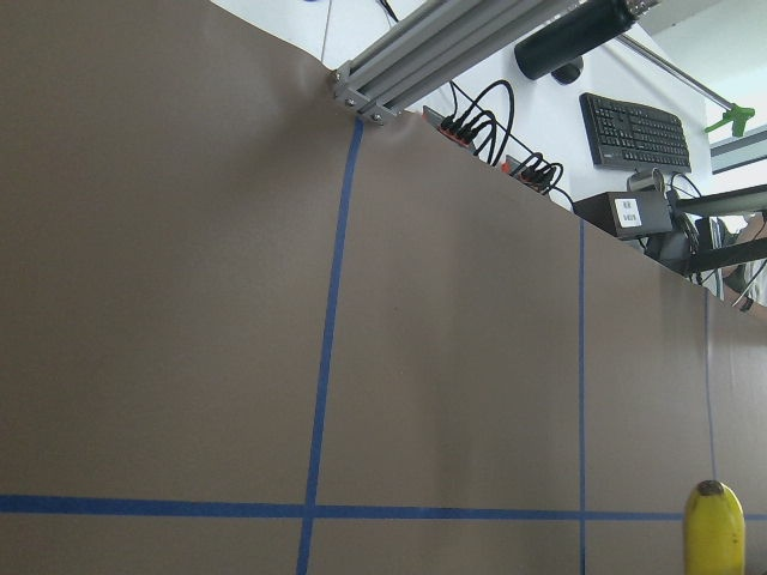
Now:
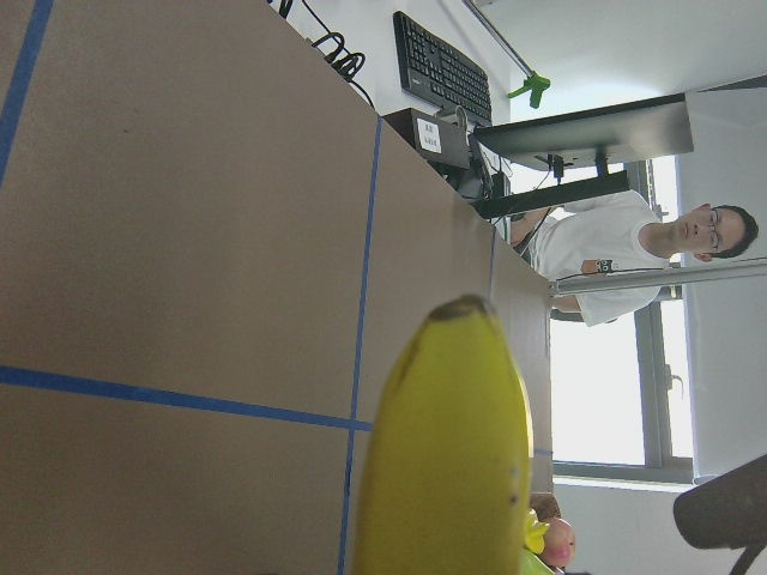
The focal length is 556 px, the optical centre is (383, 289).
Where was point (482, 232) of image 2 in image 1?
[693, 301]
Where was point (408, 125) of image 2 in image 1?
[605, 207]
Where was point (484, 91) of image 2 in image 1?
[679, 138]
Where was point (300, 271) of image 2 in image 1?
[526, 385]
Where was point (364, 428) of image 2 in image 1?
[593, 517]
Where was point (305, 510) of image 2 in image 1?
out of view
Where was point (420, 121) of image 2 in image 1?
[617, 201]
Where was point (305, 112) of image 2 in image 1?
[517, 242]
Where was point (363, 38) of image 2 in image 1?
[556, 136]
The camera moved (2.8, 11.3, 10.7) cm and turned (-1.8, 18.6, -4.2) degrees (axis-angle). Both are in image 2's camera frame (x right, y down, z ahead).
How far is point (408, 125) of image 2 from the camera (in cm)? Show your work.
In image 1: (605, 207)
Lens distortion: small
With the camera's turn undone = (605, 207) rotated by (1.8, -18.6, 4.2) degrees = (420, 205)
Shift in y = 205 − 125 = 80 px
Pixels from centre = 205 − 289 = -84 px
Depth = (focal length × move down − pixels from centre × move ahead) / shift = (556 × 11.3 − (-84) × 10.7) / 80 = (6282.8 − (-898.8)) / 80 = 7181.6 / 80 = 89.8 cm
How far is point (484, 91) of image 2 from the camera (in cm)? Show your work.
In image 1: (679, 138)
Lens distortion: small
With the camera's turn undone = (679, 138) rotated by (1.8, -18.6, 4.2) degrees = (486, 150)
Shift in y = 150 − 91 = 59 px
Pixels from centre = 150 − 289 = -139 px
Depth = (focal length × move down − pixels from centre × move ahead) / shift = (556 × 11.3 − (-139) × 10.7) / 59 = (6282.8 − (-1487.3)) / 59 = 7770.1 / 59 = 131.7 cm
